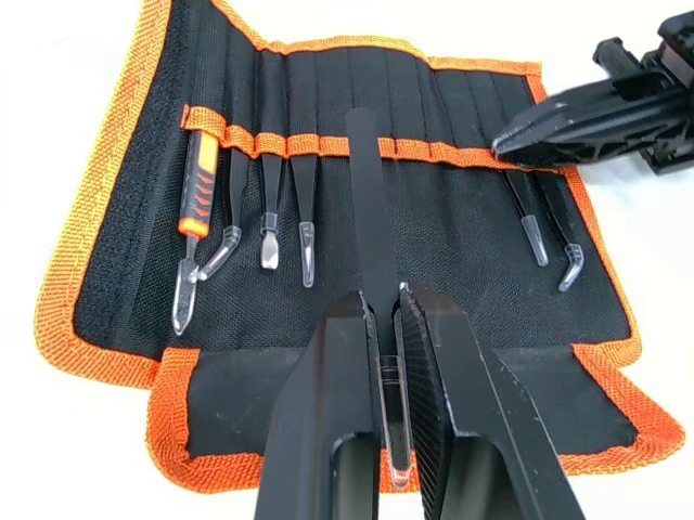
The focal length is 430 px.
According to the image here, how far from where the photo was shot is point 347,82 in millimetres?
208

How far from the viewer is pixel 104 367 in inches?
5.31

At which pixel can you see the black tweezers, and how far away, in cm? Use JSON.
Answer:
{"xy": [370, 206], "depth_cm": 11.2}

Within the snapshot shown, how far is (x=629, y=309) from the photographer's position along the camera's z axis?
0.177m

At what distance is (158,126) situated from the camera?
0.539 ft

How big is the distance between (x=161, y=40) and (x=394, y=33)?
12.9 cm

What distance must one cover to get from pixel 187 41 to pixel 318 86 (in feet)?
0.199

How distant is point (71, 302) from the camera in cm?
13.4

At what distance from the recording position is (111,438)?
5.05 inches

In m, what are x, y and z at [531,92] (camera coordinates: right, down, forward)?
(0.102, -0.093, 0.234)

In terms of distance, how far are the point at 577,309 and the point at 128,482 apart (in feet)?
0.564

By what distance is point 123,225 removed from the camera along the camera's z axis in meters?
0.147

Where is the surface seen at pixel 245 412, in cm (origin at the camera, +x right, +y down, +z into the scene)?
(-3.2, 4.8, 13.3)

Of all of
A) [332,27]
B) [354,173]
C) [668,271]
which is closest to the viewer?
[354,173]

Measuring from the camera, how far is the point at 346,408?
0.199 feet

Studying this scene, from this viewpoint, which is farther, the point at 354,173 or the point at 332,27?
the point at 332,27

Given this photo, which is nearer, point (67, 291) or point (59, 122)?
point (67, 291)

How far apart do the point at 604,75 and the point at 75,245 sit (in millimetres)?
289
